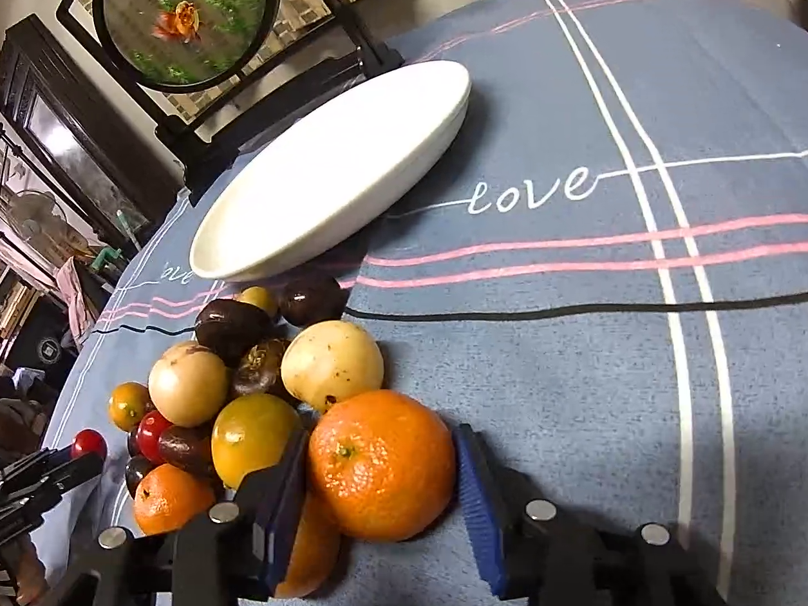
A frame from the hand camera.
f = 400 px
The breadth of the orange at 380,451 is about 4.0 centimeters.
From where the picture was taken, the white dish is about 29.2 centimeters away.
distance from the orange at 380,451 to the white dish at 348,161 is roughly 25.7 centimeters
